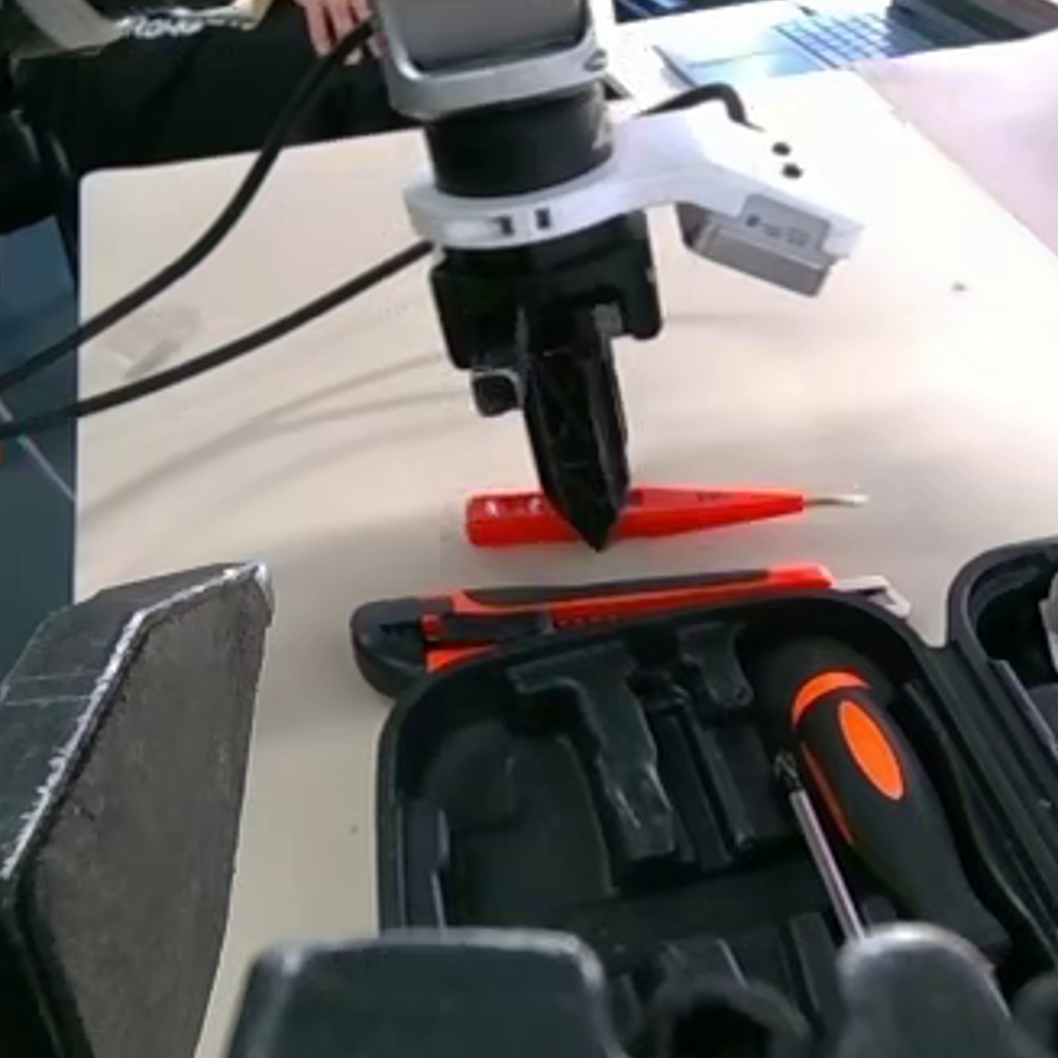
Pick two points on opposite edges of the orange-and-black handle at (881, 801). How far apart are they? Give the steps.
Physical size ≈ 2.3 cm
Opposite edges: (833, 827), (928, 777)
Size in the image = √((928 - 833)² + (827 - 777)²) = 107 px
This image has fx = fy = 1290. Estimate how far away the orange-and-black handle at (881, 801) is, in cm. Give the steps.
Distance from the camera = focal length · physical size / size in the image = 1290 · 2.3 / 107 = 27.7 cm
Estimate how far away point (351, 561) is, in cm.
37.6
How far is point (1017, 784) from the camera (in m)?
0.28
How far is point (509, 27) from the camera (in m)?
0.27
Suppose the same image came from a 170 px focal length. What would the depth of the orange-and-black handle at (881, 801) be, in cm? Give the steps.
Distance from the camera = focal length · physical size / size in the image = 170 · 2.3 / 107 = 3.7 cm
